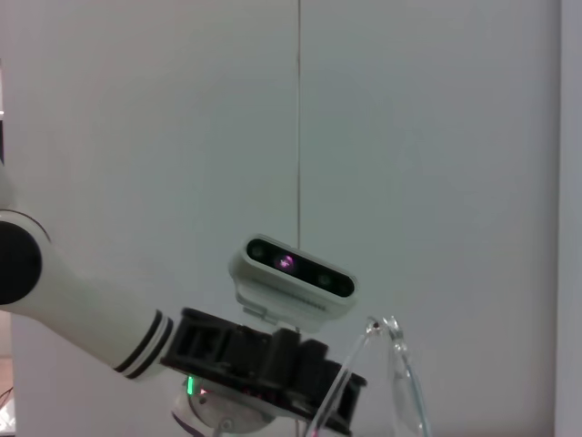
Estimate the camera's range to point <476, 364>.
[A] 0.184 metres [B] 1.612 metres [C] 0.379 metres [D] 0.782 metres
D

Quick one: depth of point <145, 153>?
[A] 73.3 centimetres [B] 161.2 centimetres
A

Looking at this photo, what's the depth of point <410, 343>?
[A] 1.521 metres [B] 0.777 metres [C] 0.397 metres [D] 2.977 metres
B

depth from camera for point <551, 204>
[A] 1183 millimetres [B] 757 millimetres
B

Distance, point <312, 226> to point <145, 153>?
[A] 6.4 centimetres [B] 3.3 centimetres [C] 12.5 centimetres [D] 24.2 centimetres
D

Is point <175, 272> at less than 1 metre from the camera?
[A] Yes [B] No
A

